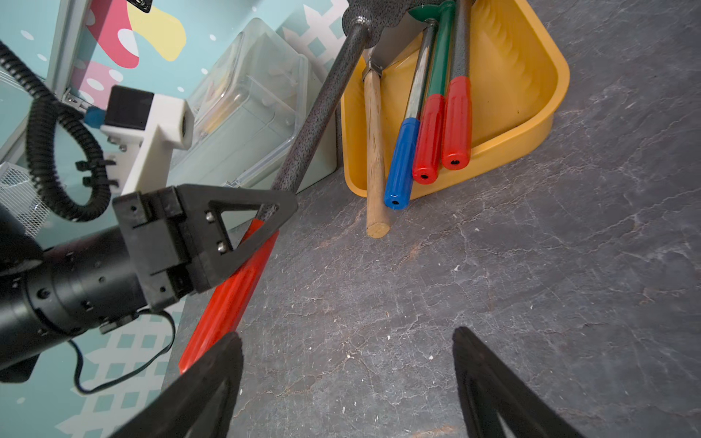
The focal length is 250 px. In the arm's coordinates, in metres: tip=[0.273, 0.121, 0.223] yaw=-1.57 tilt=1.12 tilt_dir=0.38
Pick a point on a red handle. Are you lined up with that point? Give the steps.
Red handle: pixel (458, 111)
Going straight down, the gripper lands at: (478, 361)
Error right in the picture ≈ 0.053 m (measured in the arm's xy plane; from this camera angle, the point appears left of the landing spot)
Error up in the picture ≈ 0.203 m
Picture right, in the arm's axes = (cos(yaw), sin(yaw)) = (cos(-1.57), sin(-1.57)) = (0.001, -1.000)
Picture up, in the arm's axes = (-sin(yaw), cos(yaw)) = (1.000, 0.001)
Move = error right × picture right + error up × picture up = 0.053 × (0.001, -1.000) + 0.203 × (1.000, 0.001) = (0.203, -0.053) m
New position = tip + move = (0.273, 0.121) + (0.203, -0.053) = (0.476, 0.068) m
Length of the move = √(0.203² + (-0.053)²) = 0.210 m
Lined up (within 0.02 m)? 0.210 ≥ 0.02, so no
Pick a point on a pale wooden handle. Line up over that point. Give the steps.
Pale wooden handle: pixel (378, 216)
Going straight down, the gripper lands at: (478, 361)
Error right in the picture ≈ -0.040 m
Error up in the picture ≈ 0.116 m
Picture right, in the arm's axes = (cos(yaw), sin(yaw)) = (cos(-1.57), sin(-1.57)) = (0.001, -1.000)
Picture up, in the arm's axes = (-sin(yaw), cos(yaw)) = (1.000, 0.001)
Move = error right × picture right + error up × picture up = -0.040 × (0.001, -1.000) + 0.116 × (1.000, 0.001) = (0.116, 0.040) m
New position = tip + move = (0.273, 0.121) + (0.116, 0.040) = (0.389, 0.161) m
Length of the move = √(0.116² + 0.040²) = 0.123 m
Lined up already (within 0.02 m)? 0.123 ≥ 0.02, so no
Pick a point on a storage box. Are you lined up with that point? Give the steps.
Storage box: pixel (519, 72)
Going straight down, the gripper lands at: (478, 361)
Error right in the picture ≈ 0.126 m
Error up in the picture ≈ 0.294 m
Picture right, in the arm's axes = (cos(yaw), sin(yaw)) = (cos(-1.57), sin(-1.57)) = (0.001, -1.000)
Picture up, in the arm's axes = (-sin(yaw), cos(yaw)) = (1.000, 0.001)
Move = error right × picture right + error up × picture up = 0.126 × (0.001, -1.000) + 0.294 × (1.000, 0.001) = (0.294, -0.126) m
New position = tip + move = (0.273, 0.121) + (0.294, -0.126) = (0.567, -0.005) m
Length of the move = √(0.294² + (-0.126)²) = 0.320 m
Lined up (within 0.02 m)? 0.320 ≥ 0.02, so no
